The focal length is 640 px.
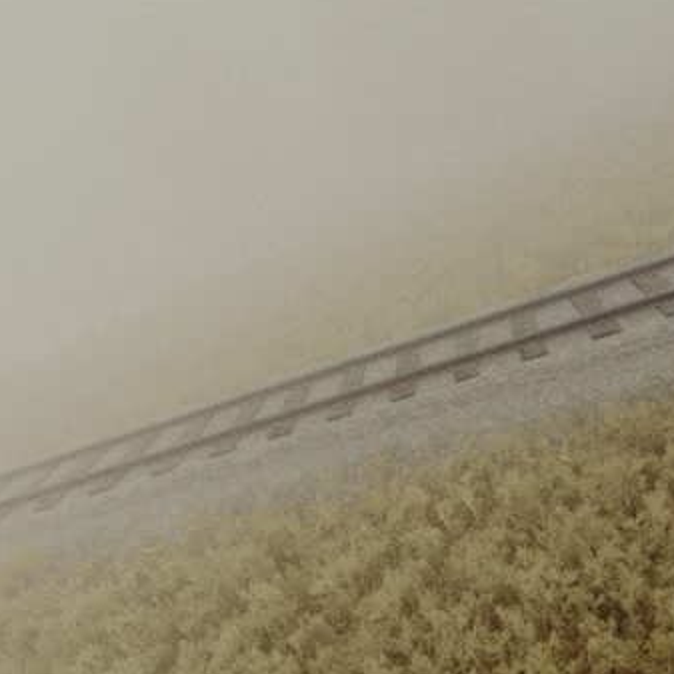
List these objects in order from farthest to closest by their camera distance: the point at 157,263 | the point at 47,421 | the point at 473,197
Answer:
the point at 157,263 > the point at 473,197 > the point at 47,421

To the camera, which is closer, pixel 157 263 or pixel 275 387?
pixel 275 387

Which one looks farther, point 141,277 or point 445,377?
point 141,277

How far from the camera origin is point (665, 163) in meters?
20.4

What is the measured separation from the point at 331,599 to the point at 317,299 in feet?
48.1

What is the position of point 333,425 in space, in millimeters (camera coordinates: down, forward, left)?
(1430, 10163, 29)

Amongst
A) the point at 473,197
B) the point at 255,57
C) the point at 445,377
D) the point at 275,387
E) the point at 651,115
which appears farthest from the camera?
the point at 255,57

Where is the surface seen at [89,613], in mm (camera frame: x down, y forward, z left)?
(3596, 8378, 3167)

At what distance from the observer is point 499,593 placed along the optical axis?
6003 mm

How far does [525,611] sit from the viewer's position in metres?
5.82

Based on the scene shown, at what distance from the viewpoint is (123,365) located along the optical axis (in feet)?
75.1

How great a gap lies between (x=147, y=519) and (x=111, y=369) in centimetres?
1364

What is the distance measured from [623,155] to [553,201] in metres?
5.06

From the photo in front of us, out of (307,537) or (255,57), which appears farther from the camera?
(255,57)

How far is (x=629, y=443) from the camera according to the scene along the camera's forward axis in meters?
7.40

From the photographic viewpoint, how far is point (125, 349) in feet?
84.3

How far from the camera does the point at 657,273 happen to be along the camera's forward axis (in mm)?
10466

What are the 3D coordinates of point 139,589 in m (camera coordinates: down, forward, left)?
(3.63, 9.21, 2.79)

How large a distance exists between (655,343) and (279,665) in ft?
21.0

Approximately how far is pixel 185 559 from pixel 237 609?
4.61 ft
